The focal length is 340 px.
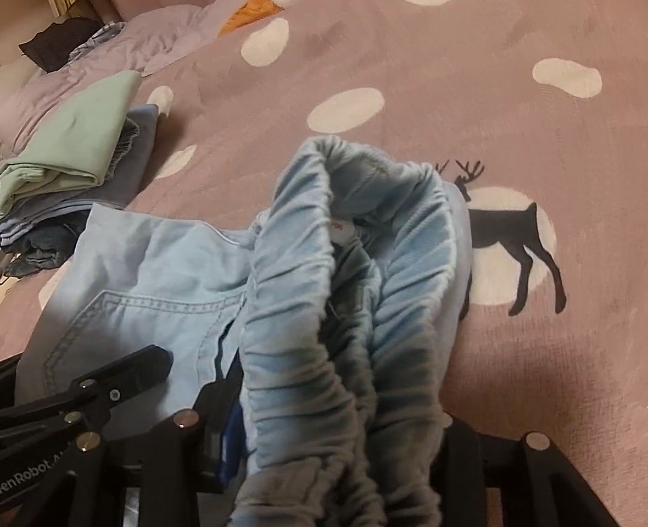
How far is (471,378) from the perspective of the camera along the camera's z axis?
0.11 metres

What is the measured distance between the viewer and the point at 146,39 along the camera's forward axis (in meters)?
0.73

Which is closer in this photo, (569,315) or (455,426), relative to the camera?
(455,426)

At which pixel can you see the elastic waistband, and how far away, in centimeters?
[314,351], 7.7 centimeters

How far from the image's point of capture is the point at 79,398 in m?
0.09

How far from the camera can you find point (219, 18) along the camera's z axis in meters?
0.66

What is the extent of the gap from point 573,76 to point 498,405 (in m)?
0.26

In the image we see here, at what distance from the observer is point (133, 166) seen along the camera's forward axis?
1.059 ft

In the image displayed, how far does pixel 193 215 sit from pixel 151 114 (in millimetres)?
238

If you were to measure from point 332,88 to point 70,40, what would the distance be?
1299 mm

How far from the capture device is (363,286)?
0.325 feet

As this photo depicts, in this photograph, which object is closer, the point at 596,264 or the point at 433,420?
the point at 433,420

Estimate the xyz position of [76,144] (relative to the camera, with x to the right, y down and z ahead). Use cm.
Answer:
(-23.4, -11.4, 23.9)

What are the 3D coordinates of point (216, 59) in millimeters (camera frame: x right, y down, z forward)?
(-135, -258, 352)

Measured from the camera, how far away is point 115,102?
27.2cm

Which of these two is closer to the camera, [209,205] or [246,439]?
[246,439]

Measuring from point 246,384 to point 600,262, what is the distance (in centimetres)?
14.8

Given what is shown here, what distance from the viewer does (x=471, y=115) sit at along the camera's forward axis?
199mm
